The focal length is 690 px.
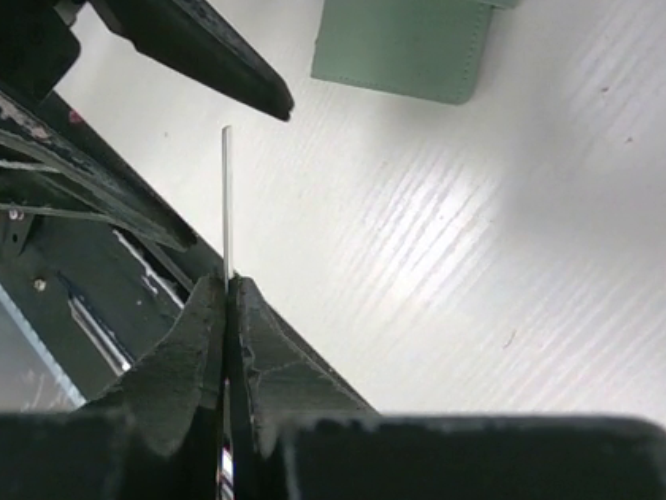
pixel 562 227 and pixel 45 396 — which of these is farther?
pixel 45 396

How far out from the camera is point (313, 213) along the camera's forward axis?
34.0 cm

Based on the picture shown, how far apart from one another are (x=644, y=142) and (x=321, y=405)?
221 mm

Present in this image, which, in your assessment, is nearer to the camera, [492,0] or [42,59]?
[42,59]

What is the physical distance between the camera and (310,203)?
34.1 cm

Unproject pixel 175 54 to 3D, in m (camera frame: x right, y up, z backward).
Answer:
(-0.043, 0.053, -0.178)

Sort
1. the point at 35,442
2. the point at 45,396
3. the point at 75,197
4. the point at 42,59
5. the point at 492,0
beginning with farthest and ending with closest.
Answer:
the point at 45,396
the point at 492,0
the point at 42,59
the point at 75,197
the point at 35,442

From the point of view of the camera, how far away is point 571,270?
28.0 centimetres

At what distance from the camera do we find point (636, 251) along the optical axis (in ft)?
0.879

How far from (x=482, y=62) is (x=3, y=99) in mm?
201

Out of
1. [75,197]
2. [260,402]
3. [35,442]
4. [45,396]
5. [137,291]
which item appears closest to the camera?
[35,442]

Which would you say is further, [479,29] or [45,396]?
[45,396]

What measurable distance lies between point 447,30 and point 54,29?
158 mm

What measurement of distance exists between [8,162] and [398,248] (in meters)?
0.188

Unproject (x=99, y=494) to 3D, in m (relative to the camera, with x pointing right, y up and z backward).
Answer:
(-0.011, -0.012, -0.032)

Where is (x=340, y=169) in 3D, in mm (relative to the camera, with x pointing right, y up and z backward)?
(2, 39, -329)

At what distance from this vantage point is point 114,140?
1.351ft

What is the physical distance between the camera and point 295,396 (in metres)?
0.084

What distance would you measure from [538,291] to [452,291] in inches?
1.40

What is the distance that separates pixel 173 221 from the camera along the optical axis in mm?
161

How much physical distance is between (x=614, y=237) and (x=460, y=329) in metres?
0.073

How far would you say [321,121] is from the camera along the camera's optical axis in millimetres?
332

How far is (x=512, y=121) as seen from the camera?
0.934 feet
